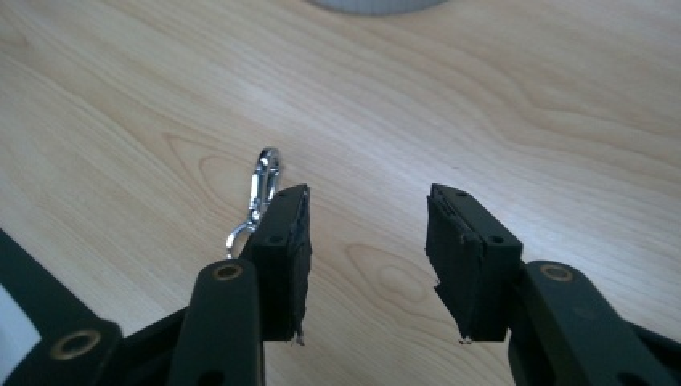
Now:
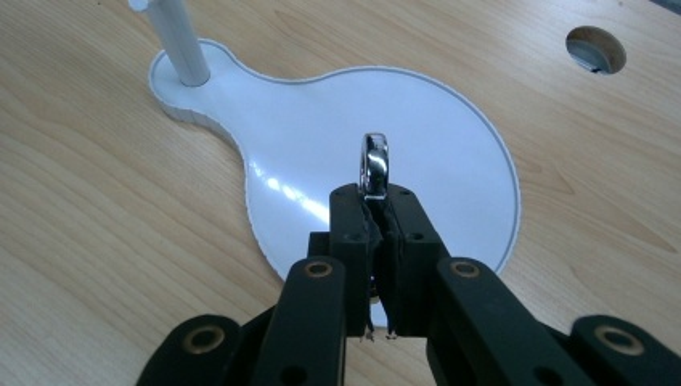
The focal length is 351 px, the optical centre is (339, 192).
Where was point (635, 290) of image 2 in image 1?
out of view
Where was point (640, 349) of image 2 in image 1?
on the gripper
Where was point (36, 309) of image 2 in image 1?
[112, 29]
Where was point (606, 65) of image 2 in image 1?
out of view
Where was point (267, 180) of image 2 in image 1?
out of view
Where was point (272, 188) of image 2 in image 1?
out of view
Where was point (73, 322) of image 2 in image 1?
[138, 34]
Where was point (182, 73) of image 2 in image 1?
out of view
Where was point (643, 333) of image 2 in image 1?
on the gripper
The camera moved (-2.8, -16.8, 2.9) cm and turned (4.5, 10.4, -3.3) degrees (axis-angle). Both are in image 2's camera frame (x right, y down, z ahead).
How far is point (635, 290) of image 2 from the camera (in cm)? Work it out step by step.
In image 1: out of view, so can't triangulate
Estimated depth ≈ 21.5 cm
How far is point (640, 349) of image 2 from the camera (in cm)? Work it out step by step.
In image 1: it moves with the camera, so can't triangulate
Estimated depth ≈ 5.3 cm
